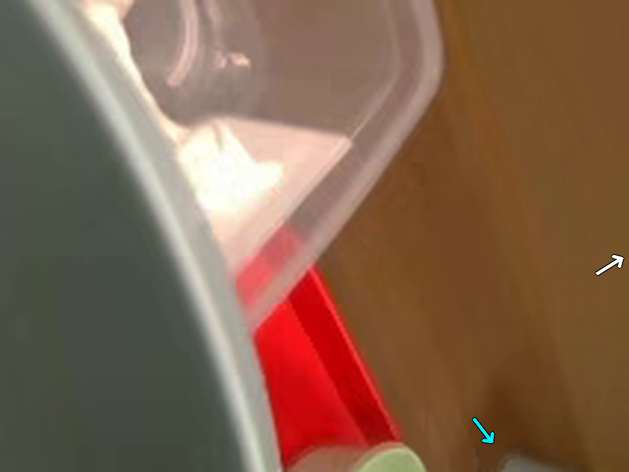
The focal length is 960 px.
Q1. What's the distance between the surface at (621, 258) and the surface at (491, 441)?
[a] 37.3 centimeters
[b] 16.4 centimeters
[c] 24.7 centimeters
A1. [b] 16.4 centimeters

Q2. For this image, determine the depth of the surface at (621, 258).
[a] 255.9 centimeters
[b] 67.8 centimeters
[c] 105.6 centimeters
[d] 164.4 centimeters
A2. [b] 67.8 centimeters

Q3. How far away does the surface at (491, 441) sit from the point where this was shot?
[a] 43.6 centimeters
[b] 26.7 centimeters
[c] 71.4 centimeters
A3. [c] 71.4 centimeters

